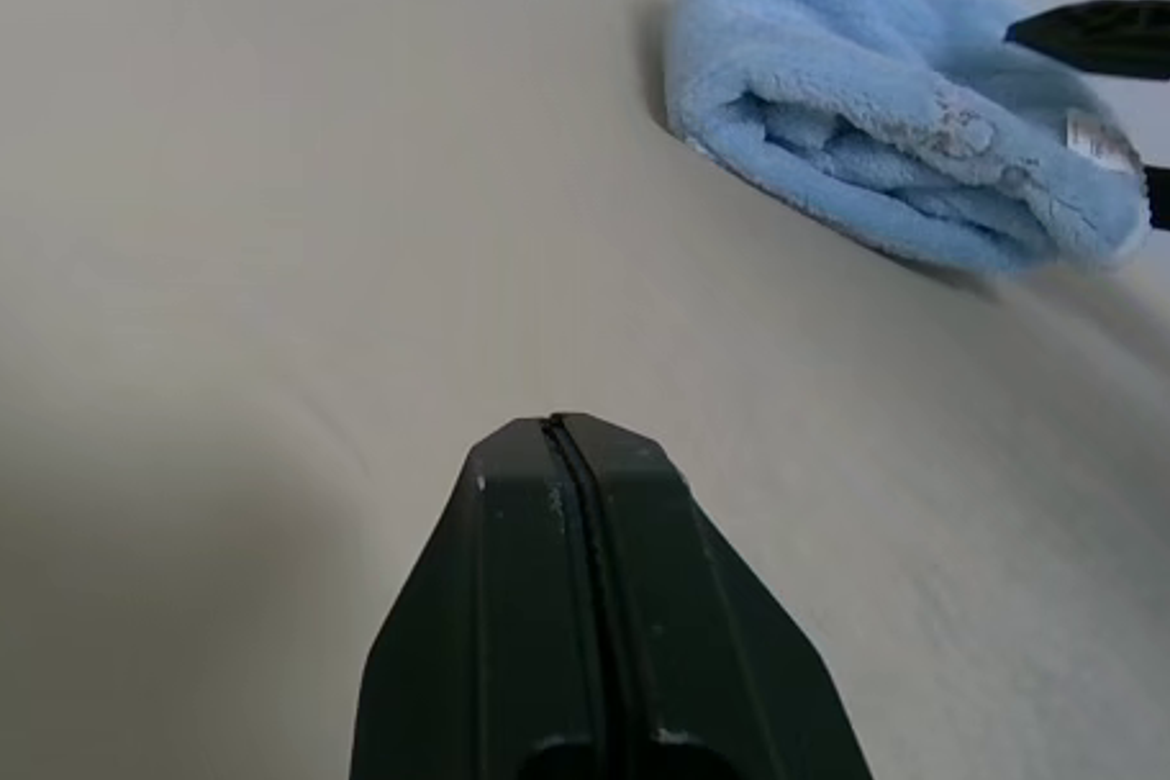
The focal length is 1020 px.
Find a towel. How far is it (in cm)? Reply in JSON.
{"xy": [842, 75], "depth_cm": 28.8}
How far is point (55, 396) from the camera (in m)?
0.139
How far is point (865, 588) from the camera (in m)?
0.199
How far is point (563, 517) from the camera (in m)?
0.073
